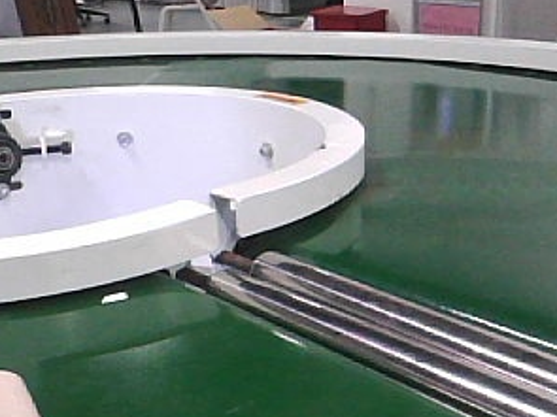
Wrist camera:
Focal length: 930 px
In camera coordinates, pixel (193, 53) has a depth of 66.4 in.
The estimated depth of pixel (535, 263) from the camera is 26.6 in.
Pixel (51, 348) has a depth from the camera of 22.2 in.
